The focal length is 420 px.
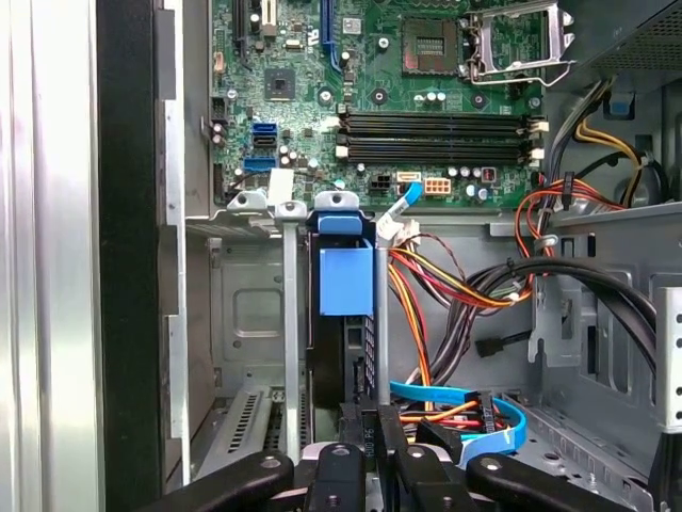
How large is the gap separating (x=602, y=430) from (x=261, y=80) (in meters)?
0.323

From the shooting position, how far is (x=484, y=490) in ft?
0.327

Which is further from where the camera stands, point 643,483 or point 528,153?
point 528,153

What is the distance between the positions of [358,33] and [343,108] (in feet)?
0.215

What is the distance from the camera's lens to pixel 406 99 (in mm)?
309

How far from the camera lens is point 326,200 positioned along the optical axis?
162mm

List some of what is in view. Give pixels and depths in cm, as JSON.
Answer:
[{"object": "disk", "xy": [345, 280], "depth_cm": 16.5}]

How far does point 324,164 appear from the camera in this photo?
304mm

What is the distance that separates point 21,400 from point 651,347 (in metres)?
0.268

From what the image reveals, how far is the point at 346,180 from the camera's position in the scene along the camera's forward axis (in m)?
0.305

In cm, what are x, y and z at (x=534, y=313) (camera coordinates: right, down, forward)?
(12.7, 3.4, 27.5)

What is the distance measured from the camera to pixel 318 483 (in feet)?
0.311

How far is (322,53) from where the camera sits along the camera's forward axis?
0.303 metres

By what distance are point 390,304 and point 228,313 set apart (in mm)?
122

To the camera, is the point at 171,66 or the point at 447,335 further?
the point at 447,335

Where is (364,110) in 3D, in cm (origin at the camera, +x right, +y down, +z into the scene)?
(1.7, -11.0, 30.6)

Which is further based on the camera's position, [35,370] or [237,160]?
[237,160]

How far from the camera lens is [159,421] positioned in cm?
14.4
